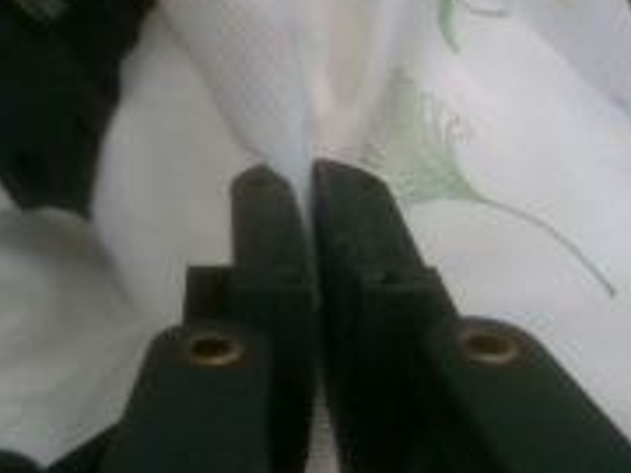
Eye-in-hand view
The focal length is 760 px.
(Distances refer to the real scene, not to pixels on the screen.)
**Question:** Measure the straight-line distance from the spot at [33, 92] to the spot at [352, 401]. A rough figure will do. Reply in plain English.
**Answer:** The vector from the spot at [33, 92] to the spot at [352, 401] has a length of 102 mm.

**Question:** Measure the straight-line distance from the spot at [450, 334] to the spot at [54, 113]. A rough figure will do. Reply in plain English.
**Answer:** The vector from the spot at [450, 334] to the spot at [54, 113] has a length of 109 mm.

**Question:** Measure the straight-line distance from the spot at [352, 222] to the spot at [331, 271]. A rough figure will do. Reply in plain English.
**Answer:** The vector from the spot at [352, 222] to the spot at [331, 271] has a length of 8 mm.

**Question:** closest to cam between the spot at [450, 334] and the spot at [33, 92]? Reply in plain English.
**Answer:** In this photo, of the spot at [450, 334] and the spot at [33, 92], the one closer to the camera is the spot at [450, 334].

